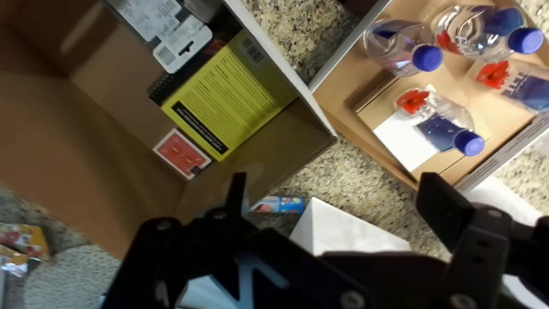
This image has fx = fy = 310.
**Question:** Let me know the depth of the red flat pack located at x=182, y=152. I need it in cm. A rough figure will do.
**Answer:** Around 58 cm.

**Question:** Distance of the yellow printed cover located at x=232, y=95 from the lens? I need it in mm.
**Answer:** The camera is 525 mm from the yellow printed cover located at x=232, y=95.

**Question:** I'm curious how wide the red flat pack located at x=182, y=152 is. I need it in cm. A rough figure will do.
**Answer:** 9 cm, roughly.

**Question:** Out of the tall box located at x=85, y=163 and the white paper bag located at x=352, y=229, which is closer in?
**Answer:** Closer: the tall box

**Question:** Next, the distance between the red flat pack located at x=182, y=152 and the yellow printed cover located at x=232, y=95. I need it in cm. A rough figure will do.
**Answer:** About 15 cm, straight-line.

